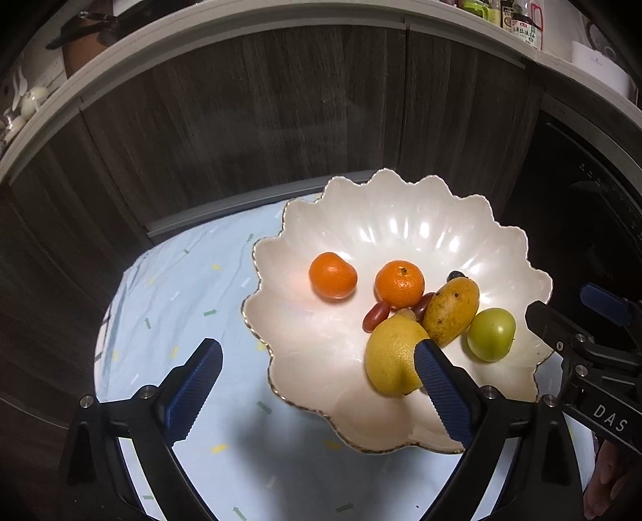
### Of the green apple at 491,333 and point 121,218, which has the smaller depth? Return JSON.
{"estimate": "green apple at 491,333"}

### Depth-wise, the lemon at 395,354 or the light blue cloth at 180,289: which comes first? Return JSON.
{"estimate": "lemon"}

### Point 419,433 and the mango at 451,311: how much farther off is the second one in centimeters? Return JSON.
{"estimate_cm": 4.7}

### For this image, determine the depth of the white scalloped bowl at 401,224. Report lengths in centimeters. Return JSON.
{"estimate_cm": 27.5}

